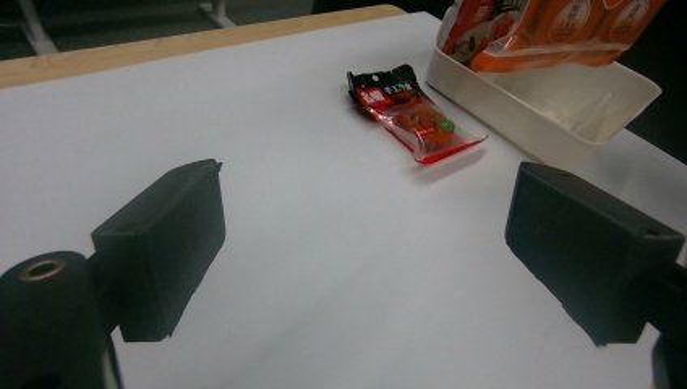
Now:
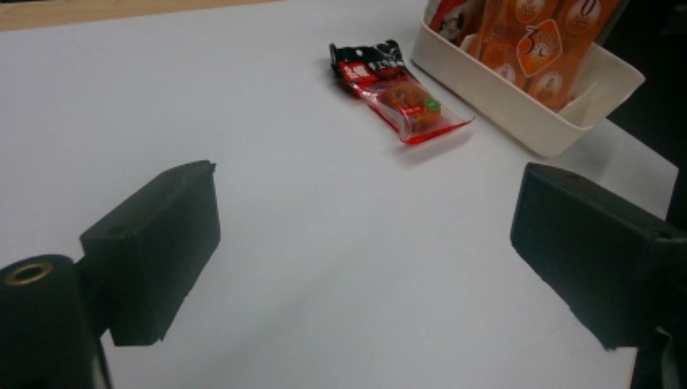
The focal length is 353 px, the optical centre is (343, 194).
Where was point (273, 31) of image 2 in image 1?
[294, 62]
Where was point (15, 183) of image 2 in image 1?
[76, 208]
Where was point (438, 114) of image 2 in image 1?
[451, 133]
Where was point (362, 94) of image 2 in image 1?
[378, 118]
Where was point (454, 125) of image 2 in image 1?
[468, 143]
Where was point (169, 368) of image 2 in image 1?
[204, 370]
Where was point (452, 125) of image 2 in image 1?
[467, 143]
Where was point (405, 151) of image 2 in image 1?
[420, 170]
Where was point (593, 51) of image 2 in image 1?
[606, 65]
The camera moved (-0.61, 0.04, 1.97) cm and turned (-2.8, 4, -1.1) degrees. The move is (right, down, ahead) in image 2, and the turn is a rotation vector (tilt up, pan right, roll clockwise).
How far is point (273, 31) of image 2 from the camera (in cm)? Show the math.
In image 1: (294, 62)
Lens distortion: small
Corrected for the turn = (294, 62) rotated by (2.8, -4, 1.1) degrees = (270, 39)
Shift in y = 39 - 31 = 8 px, too small to triangulate
Depth: about 39.7 cm
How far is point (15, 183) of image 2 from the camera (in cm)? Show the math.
In image 1: (76, 208)
Lens distortion: small
Corrected for the turn = (76, 208) rotated by (2.8, -4, 1.1) degrees = (35, 185)
Shift in x = 35 - 15 = 20 px
Pixels from centre = 35 - 343 = -308 px
Depth = (focal length * move right - pixels from centre * move ahead) / shift = (353 * (-0.61) - (-308) * 1.97) / 20 = (-215.33 - (-606.76)) / 20 = 391.43 / 20 = 19.6 cm
